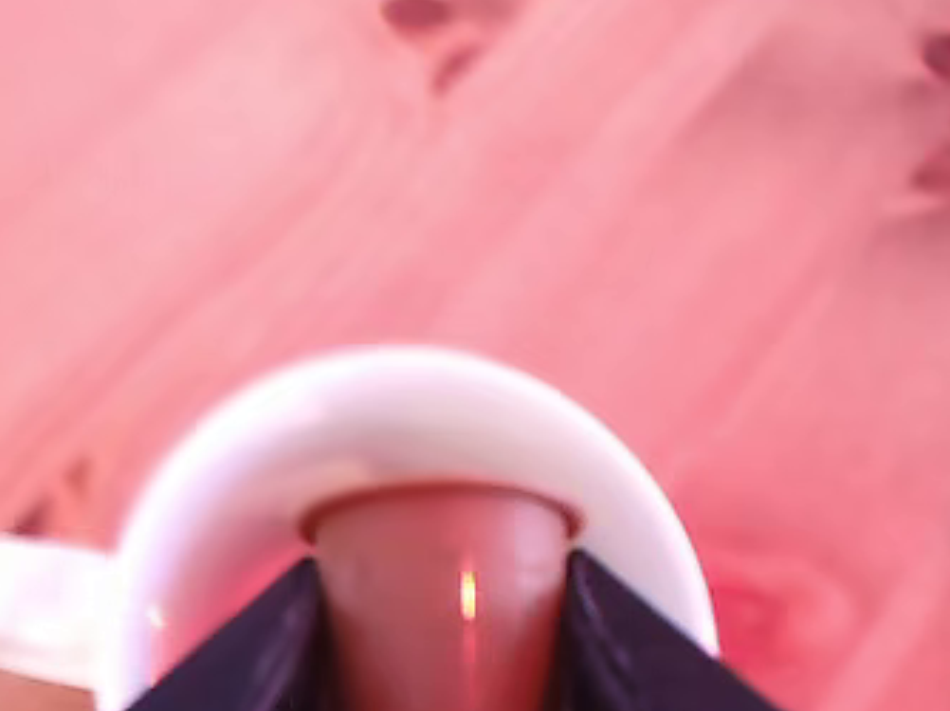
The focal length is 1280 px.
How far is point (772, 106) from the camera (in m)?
0.299
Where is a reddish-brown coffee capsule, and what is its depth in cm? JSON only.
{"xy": [439, 655], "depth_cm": 11.0}
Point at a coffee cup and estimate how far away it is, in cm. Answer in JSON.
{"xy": [240, 473], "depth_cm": 18.1}
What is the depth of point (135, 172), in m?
0.278
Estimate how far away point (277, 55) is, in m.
0.292
